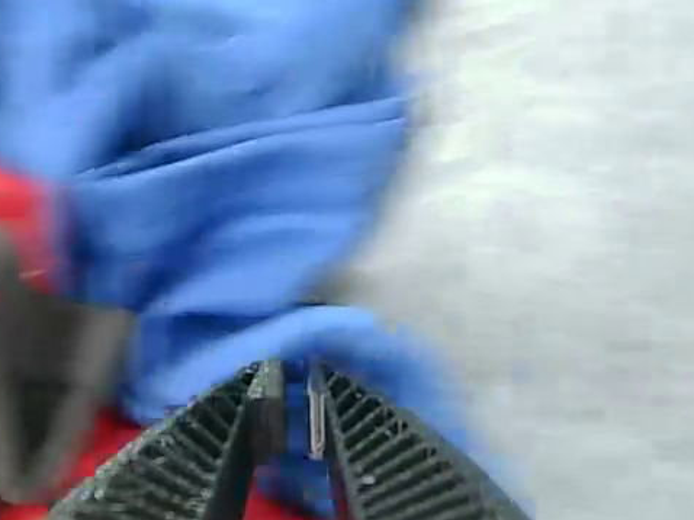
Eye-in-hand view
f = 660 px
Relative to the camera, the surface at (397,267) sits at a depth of 15.5 cm.
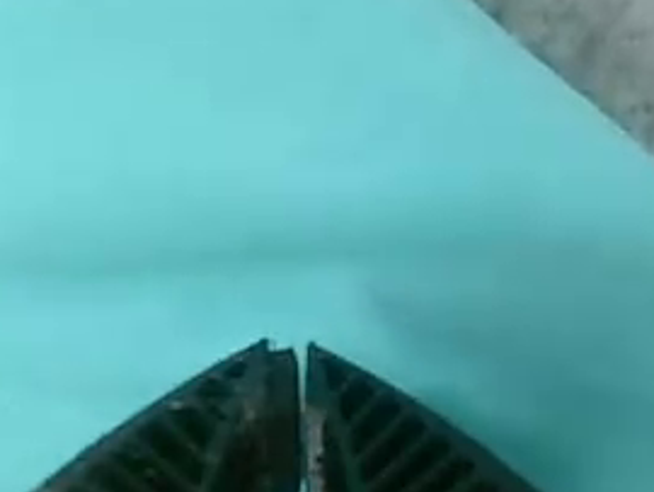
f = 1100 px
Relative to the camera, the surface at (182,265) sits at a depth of 14.2 cm.
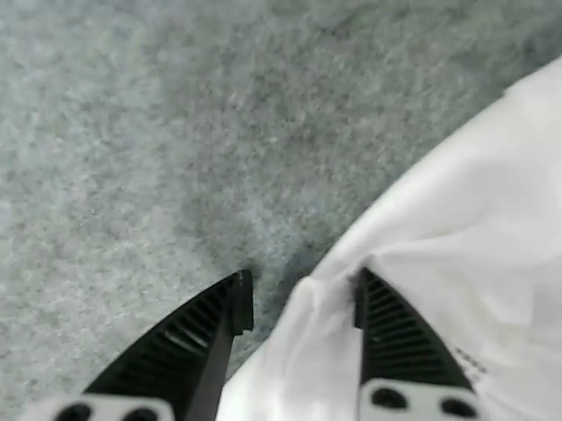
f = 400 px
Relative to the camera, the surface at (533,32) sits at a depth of 9.5 cm.
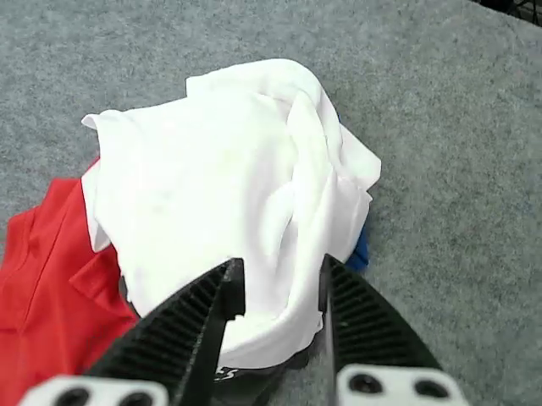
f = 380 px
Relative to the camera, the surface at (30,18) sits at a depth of 33.7 cm.
